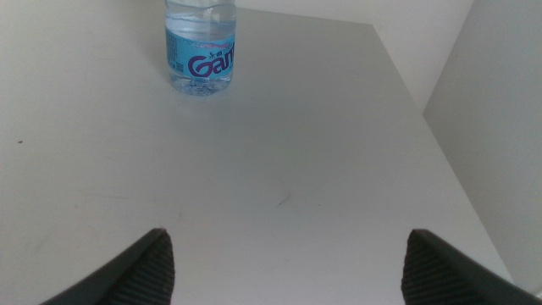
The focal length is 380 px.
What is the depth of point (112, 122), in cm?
34.2
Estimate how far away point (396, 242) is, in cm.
27.5
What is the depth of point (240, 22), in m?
0.566
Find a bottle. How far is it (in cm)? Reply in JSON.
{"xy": [200, 19], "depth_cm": 34.1}
